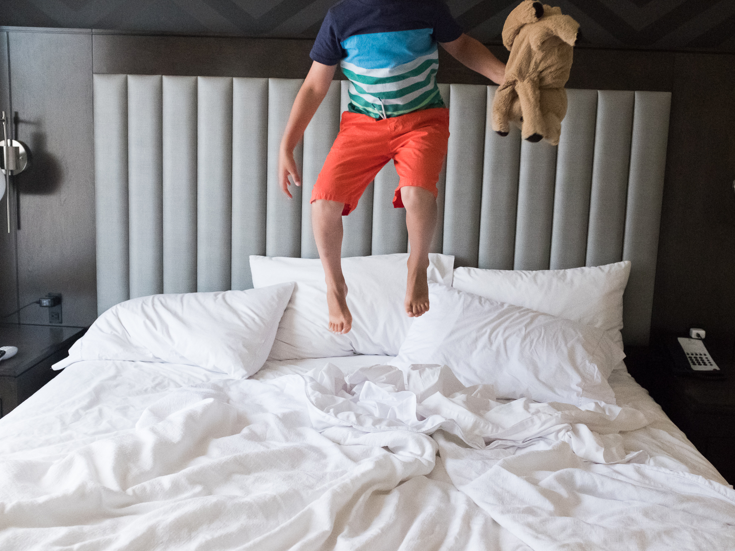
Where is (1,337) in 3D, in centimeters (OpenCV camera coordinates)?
(-151, 26, 269)

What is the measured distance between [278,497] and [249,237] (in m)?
1.49

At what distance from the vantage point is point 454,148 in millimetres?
2676

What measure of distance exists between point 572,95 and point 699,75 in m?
0.54

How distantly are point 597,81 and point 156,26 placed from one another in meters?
1.86

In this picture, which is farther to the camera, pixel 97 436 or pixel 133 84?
pixel 133 84

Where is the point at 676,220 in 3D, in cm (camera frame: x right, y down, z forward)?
(131, -23, 275)

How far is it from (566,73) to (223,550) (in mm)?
1164

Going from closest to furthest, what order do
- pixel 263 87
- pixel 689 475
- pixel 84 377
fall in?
pixel 689 475
pixel 84 377
pixel 263 87

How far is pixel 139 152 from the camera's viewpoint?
272 centimetres

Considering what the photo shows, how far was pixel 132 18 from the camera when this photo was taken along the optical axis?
277cm

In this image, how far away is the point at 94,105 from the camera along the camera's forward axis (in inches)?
106

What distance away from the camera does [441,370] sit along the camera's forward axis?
207cm

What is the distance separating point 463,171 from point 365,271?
23.2 inches

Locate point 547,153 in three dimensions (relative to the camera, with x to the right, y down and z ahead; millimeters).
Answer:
(741, -500, 2666)

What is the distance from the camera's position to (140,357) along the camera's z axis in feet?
7.89

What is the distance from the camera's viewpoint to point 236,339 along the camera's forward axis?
236cm

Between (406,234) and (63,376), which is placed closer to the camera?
(63,376)

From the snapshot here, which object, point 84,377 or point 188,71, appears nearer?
point 84,377

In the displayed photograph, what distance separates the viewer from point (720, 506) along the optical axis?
5.06 feet

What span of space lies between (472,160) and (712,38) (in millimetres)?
1126

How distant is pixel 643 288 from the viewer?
2.73m

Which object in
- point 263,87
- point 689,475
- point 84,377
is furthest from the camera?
point 263,87
